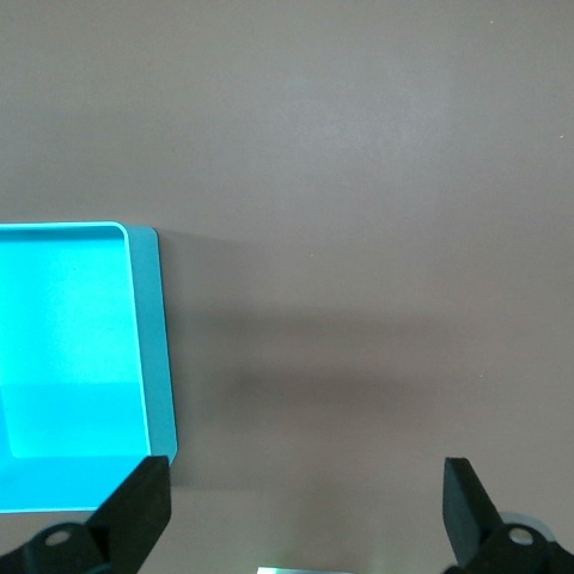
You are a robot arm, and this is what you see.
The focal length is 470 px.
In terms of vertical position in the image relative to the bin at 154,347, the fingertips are further down.
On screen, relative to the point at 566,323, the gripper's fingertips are lower.
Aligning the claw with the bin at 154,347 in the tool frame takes 203 millimetres to the left and 34 millimetres down.
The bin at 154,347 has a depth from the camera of 535 millimetres.
